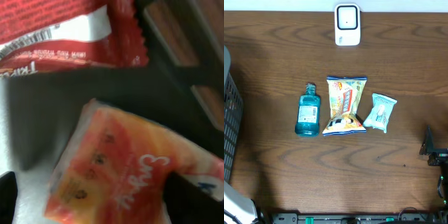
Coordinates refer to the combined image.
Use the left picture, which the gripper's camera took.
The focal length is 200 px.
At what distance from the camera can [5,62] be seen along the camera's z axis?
70 mm

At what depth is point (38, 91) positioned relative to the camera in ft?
0.288

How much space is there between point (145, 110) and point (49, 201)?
61mm

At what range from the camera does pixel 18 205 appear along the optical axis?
100 mm

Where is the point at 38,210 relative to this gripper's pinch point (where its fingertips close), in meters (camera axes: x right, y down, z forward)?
(-0.027, 0.019, 0.008)

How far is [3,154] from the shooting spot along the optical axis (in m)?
0.092

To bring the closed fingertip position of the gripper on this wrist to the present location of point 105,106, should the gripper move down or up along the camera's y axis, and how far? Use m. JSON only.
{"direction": "up", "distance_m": 0.036}

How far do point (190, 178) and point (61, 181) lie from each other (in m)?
0.055

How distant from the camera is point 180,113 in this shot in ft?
0.337

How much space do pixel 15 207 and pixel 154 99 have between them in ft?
0.278

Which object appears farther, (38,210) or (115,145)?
(38,210)

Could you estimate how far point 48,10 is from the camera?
0.065m

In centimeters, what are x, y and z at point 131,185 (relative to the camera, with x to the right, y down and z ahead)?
(0.8, 3.1, 8.6)

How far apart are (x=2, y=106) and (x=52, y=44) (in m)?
0.039

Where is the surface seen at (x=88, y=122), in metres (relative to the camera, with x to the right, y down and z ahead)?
(-0.010, 0.005, 0.083)

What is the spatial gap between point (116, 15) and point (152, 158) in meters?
0.057

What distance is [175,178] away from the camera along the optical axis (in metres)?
0.087

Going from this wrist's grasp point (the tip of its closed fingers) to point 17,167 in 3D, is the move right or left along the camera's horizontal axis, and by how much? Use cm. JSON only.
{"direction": "left", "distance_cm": 3.5}

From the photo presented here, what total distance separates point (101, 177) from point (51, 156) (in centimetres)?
3.0

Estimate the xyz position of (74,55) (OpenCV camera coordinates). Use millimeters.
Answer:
(-14, -21, 73)

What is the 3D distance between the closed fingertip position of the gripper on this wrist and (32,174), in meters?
0.029

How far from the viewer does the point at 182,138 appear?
8.8 cm

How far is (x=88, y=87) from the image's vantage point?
0.301 feet

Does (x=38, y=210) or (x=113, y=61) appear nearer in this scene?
(x=113, y=61)
